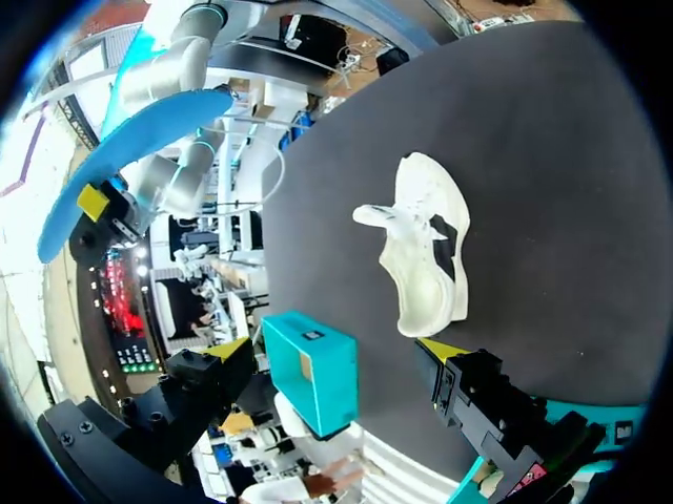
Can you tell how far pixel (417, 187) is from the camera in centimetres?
Depth: 28.9 centimetres.
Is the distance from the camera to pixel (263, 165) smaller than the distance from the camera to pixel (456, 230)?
Nope.
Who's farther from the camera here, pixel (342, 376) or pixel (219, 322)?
Pixel (219, 322) is the farther one.
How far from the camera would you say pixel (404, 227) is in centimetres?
Roughly 25.0 centimetres from the viewpoint.
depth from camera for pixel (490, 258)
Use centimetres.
Approximately 27.6 centimetres.
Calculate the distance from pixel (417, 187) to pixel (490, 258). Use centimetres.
Around 15.5 centimetres, point to point.
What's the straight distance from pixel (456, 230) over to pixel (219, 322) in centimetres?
About 431.0 centimetres apart.
